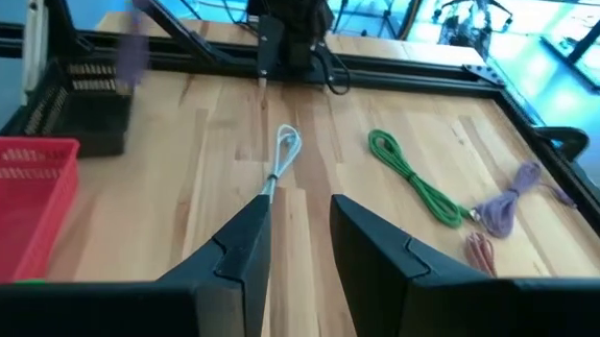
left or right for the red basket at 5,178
left

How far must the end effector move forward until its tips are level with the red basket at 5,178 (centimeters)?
about 23.6 centimeters

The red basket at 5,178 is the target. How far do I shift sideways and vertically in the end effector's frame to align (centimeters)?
left by 30.4 centimeters / down by 10.3 centimeters

